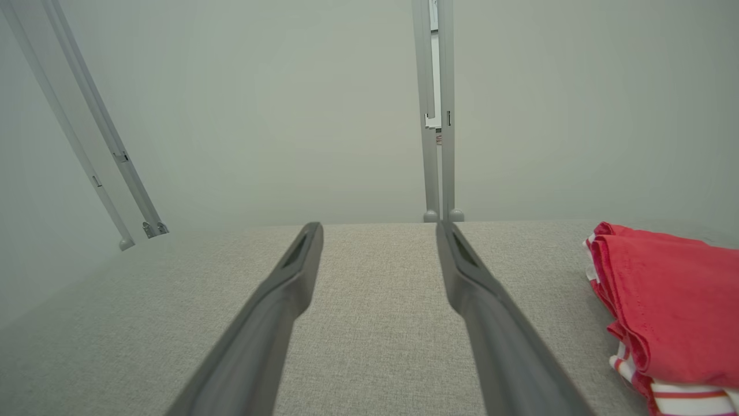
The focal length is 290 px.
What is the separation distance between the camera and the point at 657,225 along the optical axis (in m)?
0.41

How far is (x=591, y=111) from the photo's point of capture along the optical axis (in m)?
0.60

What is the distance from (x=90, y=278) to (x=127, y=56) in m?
0.64

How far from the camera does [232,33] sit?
0.69 metres

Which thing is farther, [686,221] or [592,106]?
[592,106]

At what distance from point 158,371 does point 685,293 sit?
47.0cm

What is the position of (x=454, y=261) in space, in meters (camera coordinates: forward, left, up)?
(0.087, -0.026, -0.017)

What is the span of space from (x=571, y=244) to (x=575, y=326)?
156 mm

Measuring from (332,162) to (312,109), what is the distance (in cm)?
14.8

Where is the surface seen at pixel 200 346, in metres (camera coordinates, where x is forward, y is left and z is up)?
(0.298, 0.181, -0.150)

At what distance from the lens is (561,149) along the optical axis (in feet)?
2.12

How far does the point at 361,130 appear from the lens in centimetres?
74.3

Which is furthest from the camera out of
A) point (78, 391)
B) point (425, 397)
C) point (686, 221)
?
point (686, 221)

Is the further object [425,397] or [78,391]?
[78,391]

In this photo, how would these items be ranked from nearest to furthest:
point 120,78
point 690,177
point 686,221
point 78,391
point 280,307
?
point 280,307 < point 78,391 < point 686,221 < point 690,177 < point 120,78

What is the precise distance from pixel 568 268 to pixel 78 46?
1303mm

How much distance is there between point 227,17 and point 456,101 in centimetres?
58.7

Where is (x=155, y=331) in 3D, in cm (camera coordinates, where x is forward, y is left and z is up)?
(32.9, 25.3, -14.9)

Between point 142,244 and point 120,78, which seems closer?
point 142,244

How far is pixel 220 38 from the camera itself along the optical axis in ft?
2.29

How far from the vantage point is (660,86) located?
21.47 inches

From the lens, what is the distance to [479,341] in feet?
0.23

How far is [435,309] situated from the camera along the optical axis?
29.7 cm
